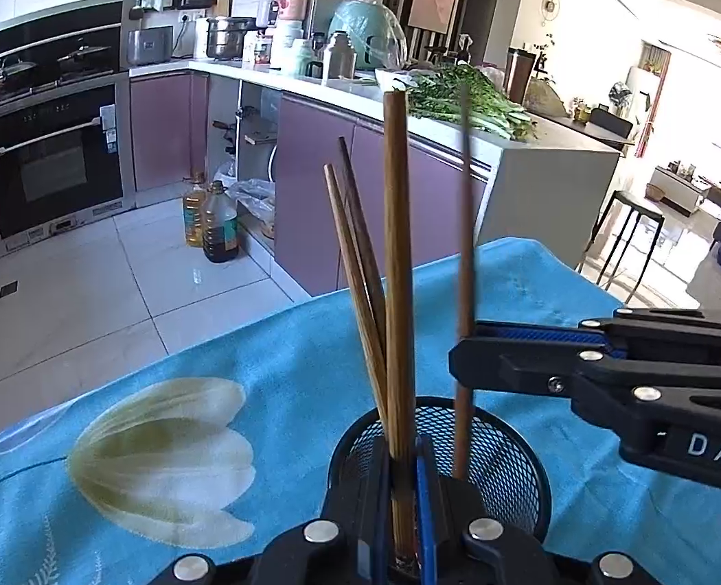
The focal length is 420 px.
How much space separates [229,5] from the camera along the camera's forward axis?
208.9cm

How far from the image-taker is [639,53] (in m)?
4.33

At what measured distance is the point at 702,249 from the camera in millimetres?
3186

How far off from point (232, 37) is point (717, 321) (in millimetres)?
2153

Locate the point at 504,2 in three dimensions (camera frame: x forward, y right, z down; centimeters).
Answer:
(357.1, 142.7, -319.5)

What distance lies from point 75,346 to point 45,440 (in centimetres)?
136.3

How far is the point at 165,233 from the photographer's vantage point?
196.0 centimetres

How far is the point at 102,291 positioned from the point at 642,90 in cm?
614.1

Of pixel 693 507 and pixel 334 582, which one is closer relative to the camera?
pixel 334 582

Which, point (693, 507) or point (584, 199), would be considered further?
point (584, 199)

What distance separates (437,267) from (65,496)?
0.39 metres

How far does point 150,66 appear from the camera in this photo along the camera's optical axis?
1806 mm

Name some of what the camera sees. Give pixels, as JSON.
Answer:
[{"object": "blue cloth", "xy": [52, 516]}, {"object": "chopstick", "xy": [399, 282]}, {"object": "black mesh holder", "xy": [509, 468]}]

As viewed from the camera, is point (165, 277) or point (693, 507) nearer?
point (693, 507)

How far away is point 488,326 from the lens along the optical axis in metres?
0.14

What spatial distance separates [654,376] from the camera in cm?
9.3

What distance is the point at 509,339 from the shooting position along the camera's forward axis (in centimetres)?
13.4

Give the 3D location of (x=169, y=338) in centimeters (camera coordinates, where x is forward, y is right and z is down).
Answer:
(138.1, -67.6, 14.6)
